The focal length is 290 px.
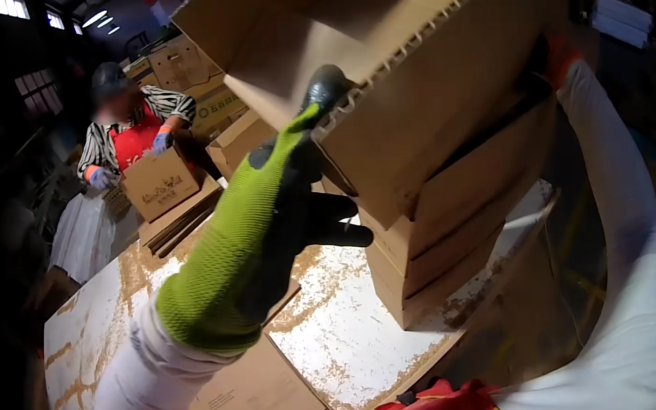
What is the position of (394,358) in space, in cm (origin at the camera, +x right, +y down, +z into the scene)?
(16.5, 39.4, 64.2)

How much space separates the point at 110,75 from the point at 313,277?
3.835ft

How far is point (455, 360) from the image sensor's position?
125.9 cm

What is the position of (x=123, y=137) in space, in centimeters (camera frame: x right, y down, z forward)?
(-96.3, -30.2, 106.8)

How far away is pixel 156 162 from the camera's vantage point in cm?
99.3

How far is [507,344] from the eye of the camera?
51.36 inches

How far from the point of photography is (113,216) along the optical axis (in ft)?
10.676

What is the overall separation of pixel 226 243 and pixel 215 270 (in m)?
0.013

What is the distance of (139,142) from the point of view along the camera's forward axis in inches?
44.25

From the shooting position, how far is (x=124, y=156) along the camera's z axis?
109.7cm

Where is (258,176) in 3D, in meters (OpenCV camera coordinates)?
(-0.029, -0.011, 0.116)

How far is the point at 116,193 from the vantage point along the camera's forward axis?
3.057m

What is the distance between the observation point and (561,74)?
23.1 cm

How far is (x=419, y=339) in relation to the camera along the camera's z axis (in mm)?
658

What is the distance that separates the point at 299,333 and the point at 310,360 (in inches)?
3.50
